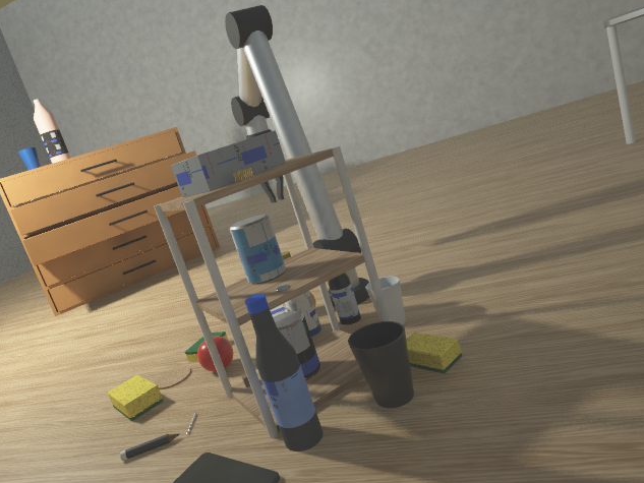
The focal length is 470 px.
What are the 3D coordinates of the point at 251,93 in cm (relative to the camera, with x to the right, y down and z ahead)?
(-18.7, -39.4, 124.1)

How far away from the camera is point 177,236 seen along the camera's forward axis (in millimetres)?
2276

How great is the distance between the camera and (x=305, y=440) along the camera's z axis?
2.237 ft

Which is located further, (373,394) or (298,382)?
(373,394)

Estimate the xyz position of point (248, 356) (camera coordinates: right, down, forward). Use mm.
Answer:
(-110, 172, 702)

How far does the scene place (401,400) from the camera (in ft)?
2.369

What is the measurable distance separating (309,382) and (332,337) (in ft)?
0.543

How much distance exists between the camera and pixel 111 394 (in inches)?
37.87

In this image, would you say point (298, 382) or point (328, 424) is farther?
point (328, 424)

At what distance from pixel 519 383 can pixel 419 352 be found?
0.152 metres

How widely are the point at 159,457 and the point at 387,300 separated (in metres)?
0.502

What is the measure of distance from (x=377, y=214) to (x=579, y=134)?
3.646 ft

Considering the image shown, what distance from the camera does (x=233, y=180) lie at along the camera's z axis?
735 mm

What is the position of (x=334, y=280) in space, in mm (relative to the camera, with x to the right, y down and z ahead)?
(25, 84, 1033)

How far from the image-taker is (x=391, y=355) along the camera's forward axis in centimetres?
69.5

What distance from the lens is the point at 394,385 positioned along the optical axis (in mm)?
712

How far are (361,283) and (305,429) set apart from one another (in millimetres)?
541

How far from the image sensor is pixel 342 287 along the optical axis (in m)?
1.032

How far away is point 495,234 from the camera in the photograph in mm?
1350

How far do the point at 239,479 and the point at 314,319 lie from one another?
1.451 feet
